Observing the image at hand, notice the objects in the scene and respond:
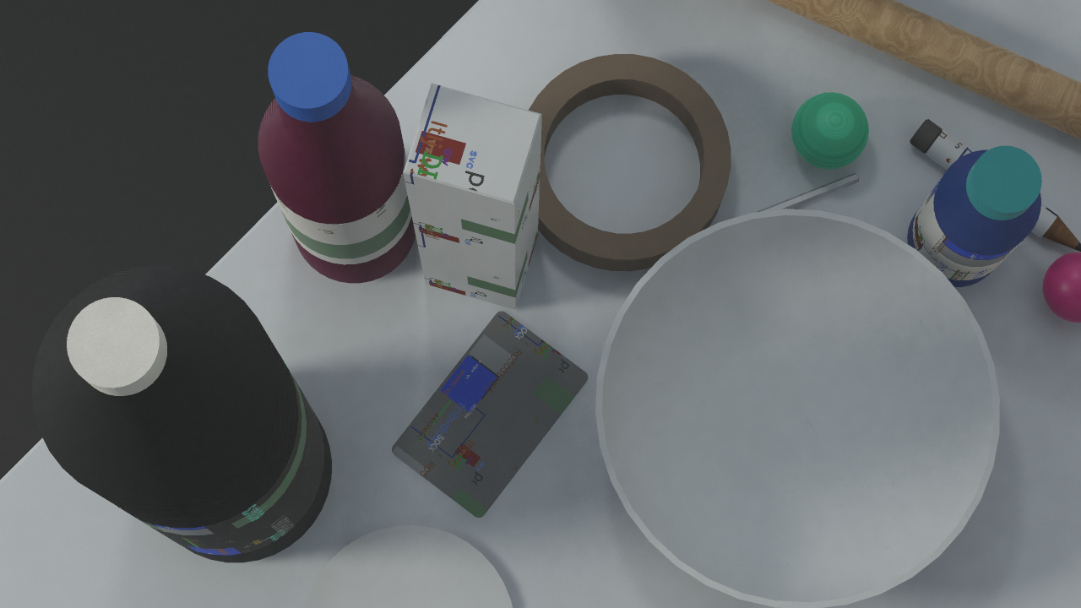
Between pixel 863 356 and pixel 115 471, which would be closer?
pixel 115 471

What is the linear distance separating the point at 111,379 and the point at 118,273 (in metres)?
0.094

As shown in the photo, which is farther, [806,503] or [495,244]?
[806,503]

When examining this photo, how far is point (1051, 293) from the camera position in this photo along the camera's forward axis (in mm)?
984

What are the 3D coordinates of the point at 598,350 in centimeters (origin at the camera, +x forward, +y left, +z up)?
(100.0, -2.7, -2.2)

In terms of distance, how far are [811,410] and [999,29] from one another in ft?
0.705

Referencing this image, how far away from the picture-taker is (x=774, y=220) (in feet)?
3.174

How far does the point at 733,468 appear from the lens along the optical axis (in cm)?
98.5

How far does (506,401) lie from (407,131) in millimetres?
141

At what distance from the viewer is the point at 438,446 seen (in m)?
0.989

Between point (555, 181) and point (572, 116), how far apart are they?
0.034 meters

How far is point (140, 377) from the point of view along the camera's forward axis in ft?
2.231

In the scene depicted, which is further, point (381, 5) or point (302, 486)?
point (381, 5)

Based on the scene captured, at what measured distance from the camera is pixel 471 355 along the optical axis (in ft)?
3.274

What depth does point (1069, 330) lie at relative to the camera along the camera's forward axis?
1.004m

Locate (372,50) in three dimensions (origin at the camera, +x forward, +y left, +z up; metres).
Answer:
(1.673, 0.134, 0.202)

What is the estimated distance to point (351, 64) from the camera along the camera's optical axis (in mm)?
1670
